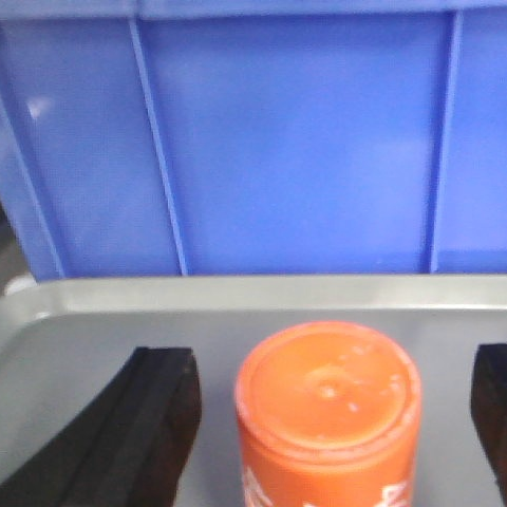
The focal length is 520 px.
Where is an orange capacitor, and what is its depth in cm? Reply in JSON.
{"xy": [326, 391], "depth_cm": 12.5}
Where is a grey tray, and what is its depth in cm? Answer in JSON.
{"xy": [64, 335], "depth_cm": 27.0}
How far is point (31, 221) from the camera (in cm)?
27.6
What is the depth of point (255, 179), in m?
0.27
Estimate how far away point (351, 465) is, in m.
0.11
